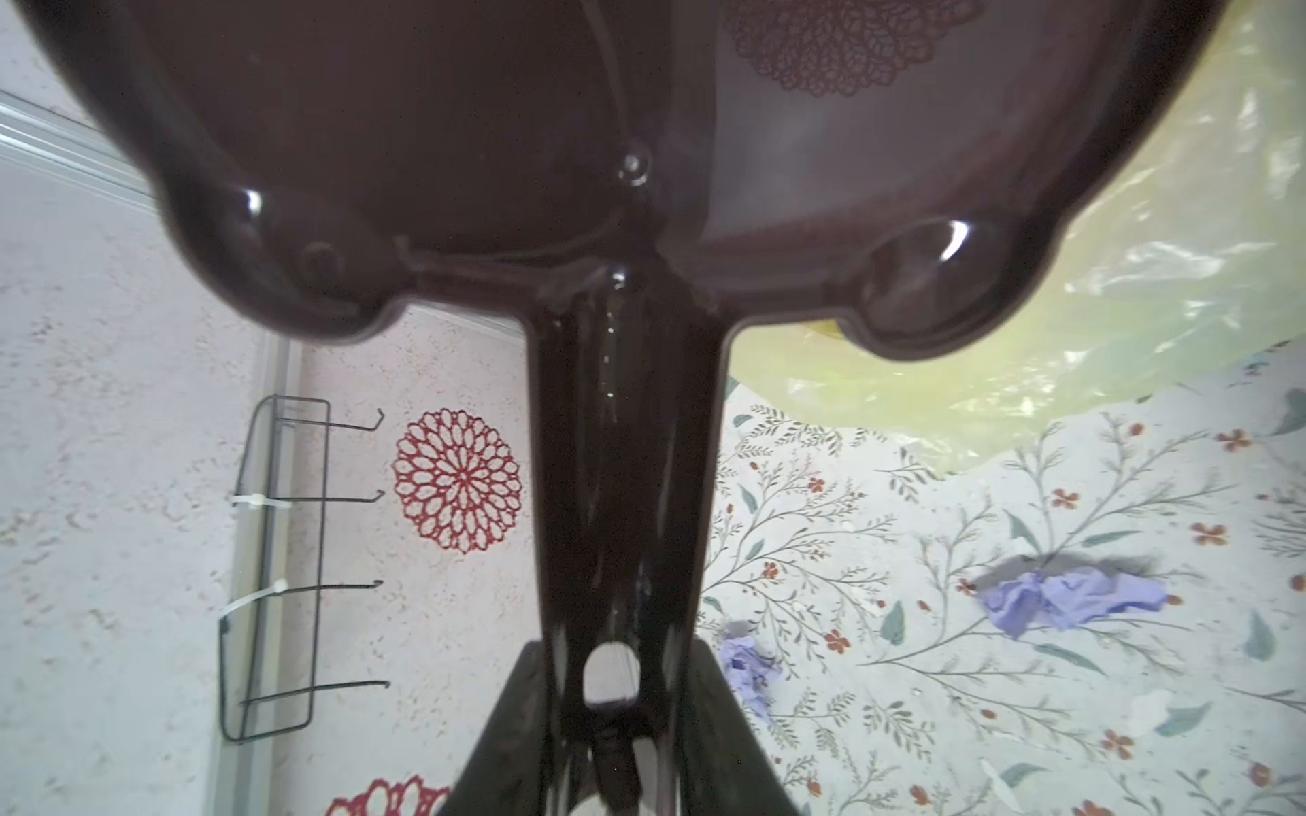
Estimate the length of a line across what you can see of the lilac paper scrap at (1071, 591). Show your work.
Physical size ≈ 3.6 cm
Edge pixels: (1068, 571), (1078, 626)
Size in pixels = √((1078 − 1068)² + (626 − 571)²) = 56 px
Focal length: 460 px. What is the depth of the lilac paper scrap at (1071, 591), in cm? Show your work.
Distance from the camera = focal length × physical size ÷ size in pixels = 460 × 3.6 ÷ 56 = 29.6 cm
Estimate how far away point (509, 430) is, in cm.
63.8
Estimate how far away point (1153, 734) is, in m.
0.277
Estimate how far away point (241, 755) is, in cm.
32.0
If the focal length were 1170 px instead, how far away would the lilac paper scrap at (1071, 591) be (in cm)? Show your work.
Distance from the camera = focal length × physical size ÷ size in pixels = 1170 × 3.6 ÷ 56 = 75.2 cm
